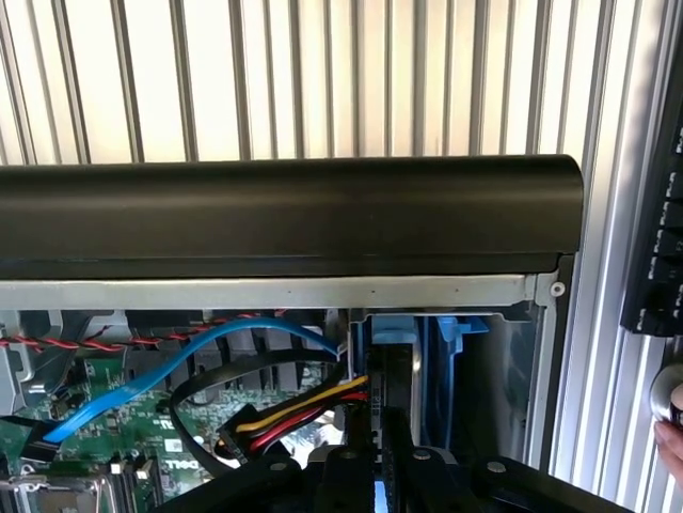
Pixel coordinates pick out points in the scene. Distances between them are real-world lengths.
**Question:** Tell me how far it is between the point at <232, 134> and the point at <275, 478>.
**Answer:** About 25.2cm, straight-line.

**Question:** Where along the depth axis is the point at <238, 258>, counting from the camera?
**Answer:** The depth is 13.9cm.

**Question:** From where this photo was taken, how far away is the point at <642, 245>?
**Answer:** Looks like 29.3cm.

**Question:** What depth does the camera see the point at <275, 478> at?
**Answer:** The camera is 9.4cm from the point at <275, 478>.

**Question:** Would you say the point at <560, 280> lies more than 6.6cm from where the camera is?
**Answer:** Yes

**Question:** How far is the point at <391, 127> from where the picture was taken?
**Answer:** About 29.1cm.

